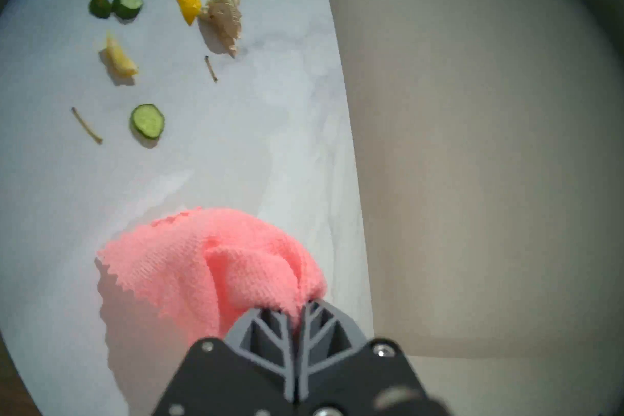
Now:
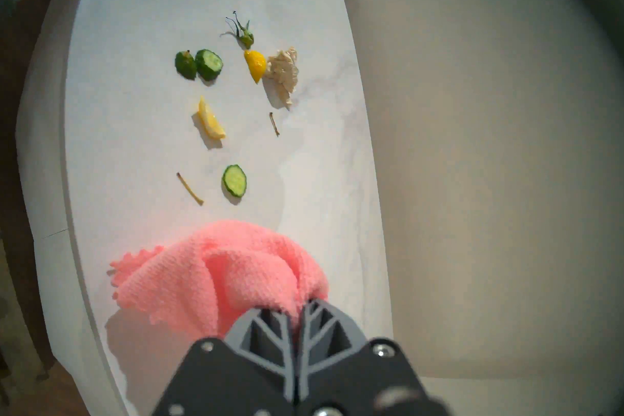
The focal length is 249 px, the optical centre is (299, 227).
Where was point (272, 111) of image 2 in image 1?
[208, 54]
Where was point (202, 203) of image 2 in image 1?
[101, 141]
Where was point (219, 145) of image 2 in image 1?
[131, 83]
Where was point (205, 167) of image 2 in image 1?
[109, 104]
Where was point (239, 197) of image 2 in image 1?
[153, 139]
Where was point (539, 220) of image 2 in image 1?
[525, 195]
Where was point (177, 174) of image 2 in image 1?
[72, 109]
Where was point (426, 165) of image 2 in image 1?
[408, 137]
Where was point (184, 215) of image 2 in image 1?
[76, 153]
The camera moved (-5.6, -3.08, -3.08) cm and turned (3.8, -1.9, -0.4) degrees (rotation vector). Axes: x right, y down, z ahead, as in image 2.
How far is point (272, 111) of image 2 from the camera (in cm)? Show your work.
In image 1: (208, 54)
Lens distortion: too large to triangulate
Depth by eye ≈ 29.4 cm
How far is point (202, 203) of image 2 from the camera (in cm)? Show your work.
In image 1: (101, 141)
Lens distortion: too large to triangulate
Depth by eye ≈ 19.3 cm
